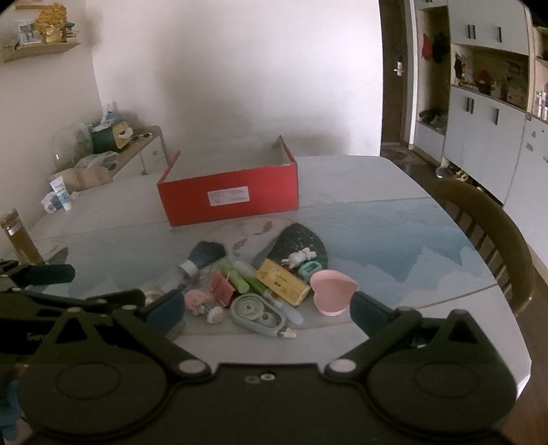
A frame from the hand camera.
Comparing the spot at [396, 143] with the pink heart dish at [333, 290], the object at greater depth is the spot at [396, 143].
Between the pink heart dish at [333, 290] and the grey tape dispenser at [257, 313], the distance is 0.11 m.
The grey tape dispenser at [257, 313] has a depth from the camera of 0.32 m.
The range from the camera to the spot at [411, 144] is 2.65 m.
